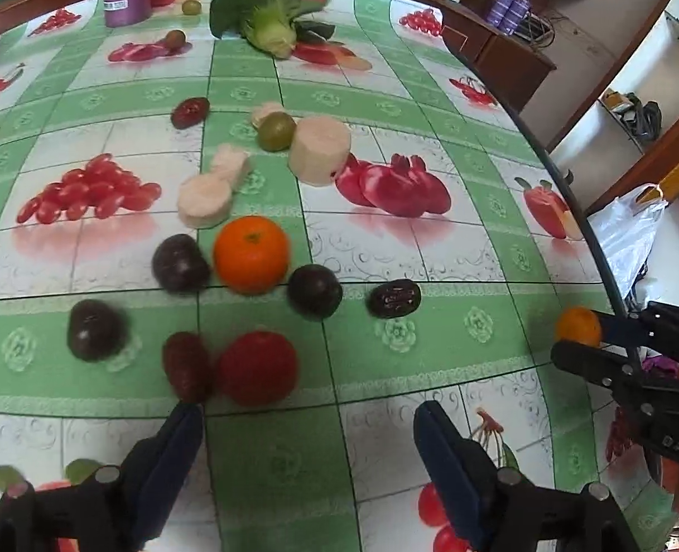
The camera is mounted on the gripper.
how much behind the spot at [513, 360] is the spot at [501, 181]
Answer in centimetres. Roughly 9.3 centimetres
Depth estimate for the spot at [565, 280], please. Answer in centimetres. Roughly 24.3 centimetres
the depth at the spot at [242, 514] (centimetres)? Roughly 10.7 centimetres
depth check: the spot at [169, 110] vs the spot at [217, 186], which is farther The spot at [169, 110]
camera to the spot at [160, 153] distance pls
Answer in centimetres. Roughly 18.2 centimetres
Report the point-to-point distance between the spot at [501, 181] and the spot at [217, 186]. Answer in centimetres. Roughly 24.1 centimetres
